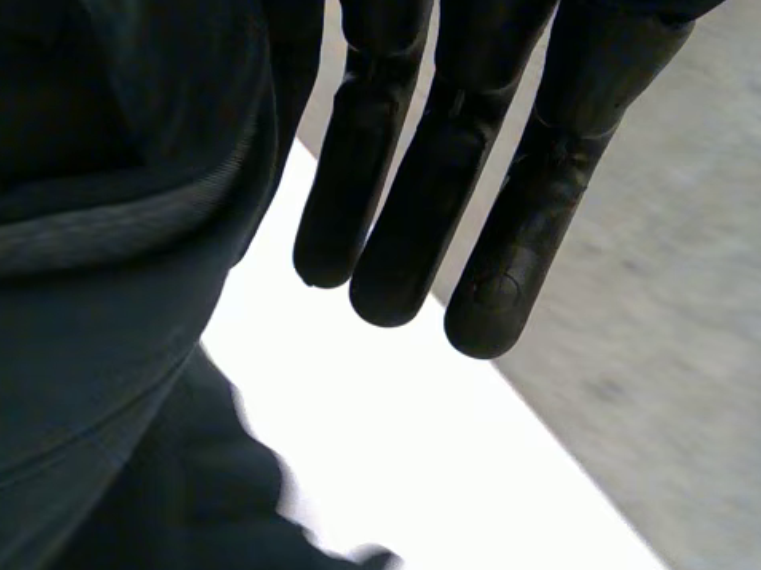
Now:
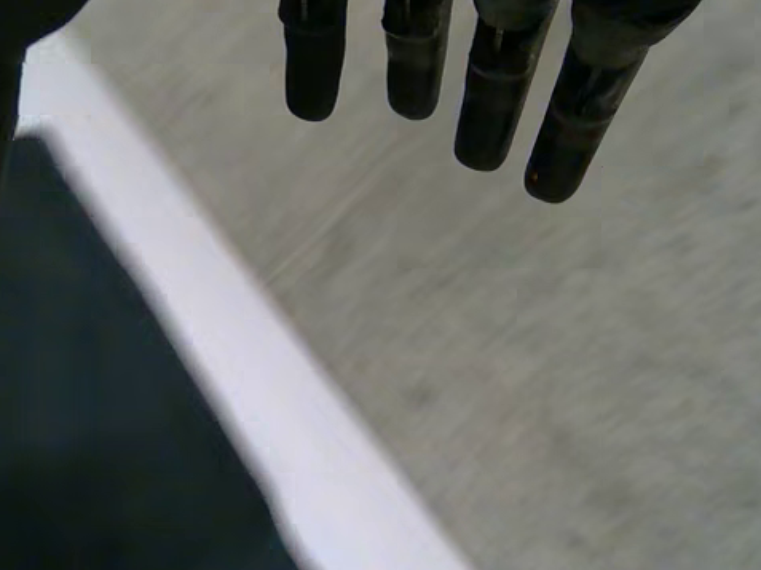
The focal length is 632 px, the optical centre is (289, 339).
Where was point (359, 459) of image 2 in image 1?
[543, 456]
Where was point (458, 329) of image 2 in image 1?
[648, 315]
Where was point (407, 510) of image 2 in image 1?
[598, 509]
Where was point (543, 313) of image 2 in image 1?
[752, 292]
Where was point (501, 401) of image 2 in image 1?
[704, 391]
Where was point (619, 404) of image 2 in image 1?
out of view
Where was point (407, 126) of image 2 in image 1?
hidden
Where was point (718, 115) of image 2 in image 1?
out of view
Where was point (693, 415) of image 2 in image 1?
out of view
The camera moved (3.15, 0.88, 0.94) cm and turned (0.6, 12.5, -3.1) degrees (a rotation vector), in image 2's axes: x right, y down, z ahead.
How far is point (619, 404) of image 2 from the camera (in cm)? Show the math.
Same point in image 1: out of view, so can't triangulate
Depth by eye ≈ 57.9 cm
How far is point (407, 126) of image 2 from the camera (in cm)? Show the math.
Same point in image 1: hidden, so can't triangulate
Depth by eye ≈ 64.2 cm
